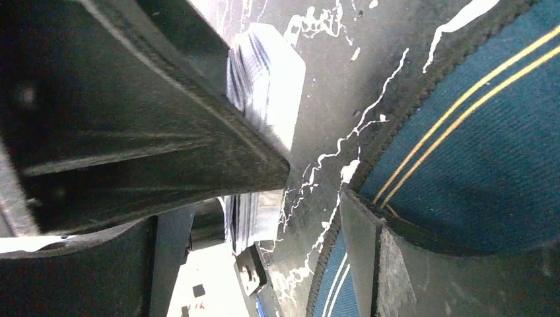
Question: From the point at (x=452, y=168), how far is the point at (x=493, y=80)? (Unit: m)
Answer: Approximately 0.032 metres.

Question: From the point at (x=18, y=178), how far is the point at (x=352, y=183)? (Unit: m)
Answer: Approximately 0.137 metres.

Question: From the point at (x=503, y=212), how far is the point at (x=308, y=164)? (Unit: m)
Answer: Approximately 0.125 metres.

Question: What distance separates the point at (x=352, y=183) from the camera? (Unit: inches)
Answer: Approximately 6.2 inches.

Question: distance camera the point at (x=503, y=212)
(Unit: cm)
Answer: Approximately 9.1 centimetres.

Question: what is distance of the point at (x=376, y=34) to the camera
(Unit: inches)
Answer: Approximately 5.3 inches.

